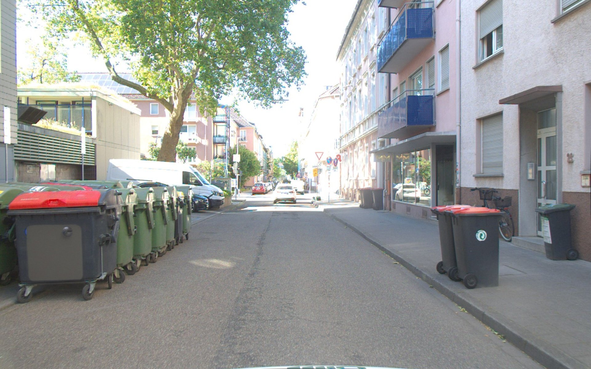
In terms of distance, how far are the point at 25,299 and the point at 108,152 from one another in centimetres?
3011

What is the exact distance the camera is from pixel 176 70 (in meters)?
28.7

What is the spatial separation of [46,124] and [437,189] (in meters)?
23.2

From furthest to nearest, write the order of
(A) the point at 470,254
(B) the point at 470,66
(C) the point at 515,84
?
(B) the point at 470,66, (C) the point at 515,84, (A) the point at 470,254

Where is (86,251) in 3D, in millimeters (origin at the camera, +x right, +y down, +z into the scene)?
(-2882, 890, 6679)

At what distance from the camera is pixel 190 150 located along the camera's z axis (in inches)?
2325

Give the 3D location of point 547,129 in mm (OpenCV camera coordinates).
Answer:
(5060, -1006, 10176)

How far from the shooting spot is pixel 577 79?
28.7ft

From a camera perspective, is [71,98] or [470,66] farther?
[71,98]

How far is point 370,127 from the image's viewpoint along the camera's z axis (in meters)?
29.7

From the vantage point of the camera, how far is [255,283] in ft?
25.2

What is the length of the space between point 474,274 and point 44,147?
81.2ft

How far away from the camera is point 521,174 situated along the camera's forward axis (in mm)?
10654

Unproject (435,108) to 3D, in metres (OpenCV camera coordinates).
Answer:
(4.54, -2.36, 16.74)

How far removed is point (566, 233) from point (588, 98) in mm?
2239

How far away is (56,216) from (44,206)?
0.20m

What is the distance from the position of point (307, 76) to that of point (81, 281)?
3200 cm

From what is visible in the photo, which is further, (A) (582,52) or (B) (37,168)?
(B) (37,168)

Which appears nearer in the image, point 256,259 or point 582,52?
point 582,52

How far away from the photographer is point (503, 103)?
10.5 m

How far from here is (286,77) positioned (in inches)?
1364

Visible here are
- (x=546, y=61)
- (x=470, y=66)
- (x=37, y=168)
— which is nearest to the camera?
(x=546, y=61)

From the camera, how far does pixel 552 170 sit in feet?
33.1
